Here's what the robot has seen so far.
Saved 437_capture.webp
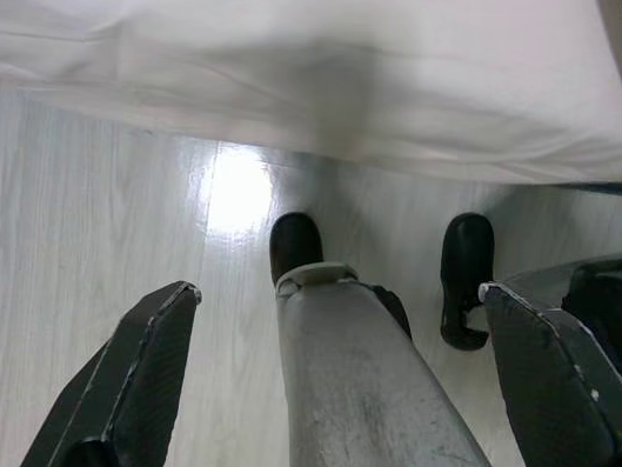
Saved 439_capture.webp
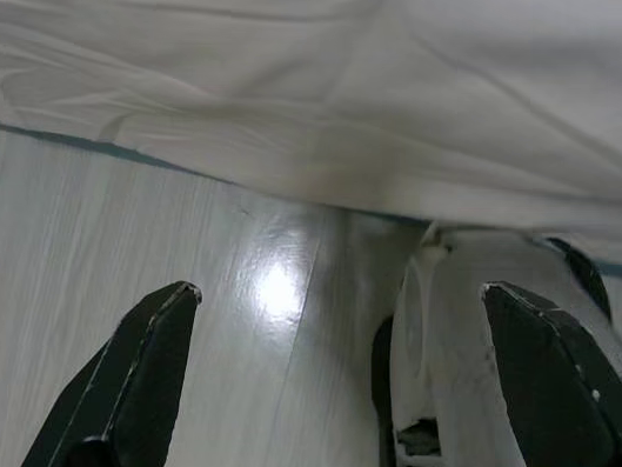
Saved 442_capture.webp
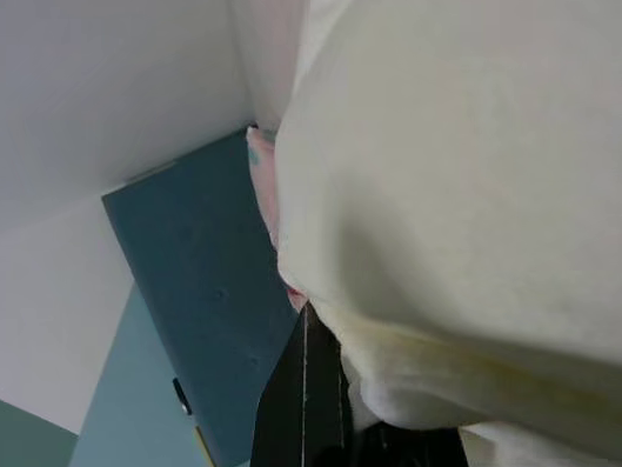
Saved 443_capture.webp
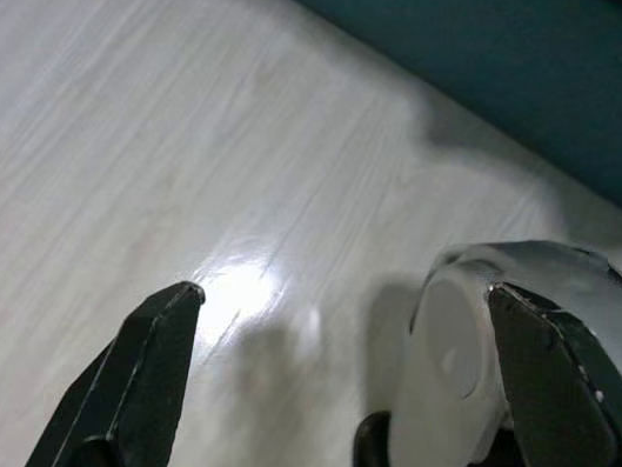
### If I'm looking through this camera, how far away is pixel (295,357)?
49.1 centimeters

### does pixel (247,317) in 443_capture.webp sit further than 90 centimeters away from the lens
no

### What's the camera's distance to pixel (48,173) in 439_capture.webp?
55.1 centimeters

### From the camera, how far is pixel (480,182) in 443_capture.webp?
55.6 centimeters

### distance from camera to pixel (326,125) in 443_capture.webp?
55.1 centimeters

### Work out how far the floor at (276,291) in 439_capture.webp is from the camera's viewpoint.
54.3 centimeters

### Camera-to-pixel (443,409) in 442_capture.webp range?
6.4 centimeters

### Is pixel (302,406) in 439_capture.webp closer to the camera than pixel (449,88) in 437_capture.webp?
no

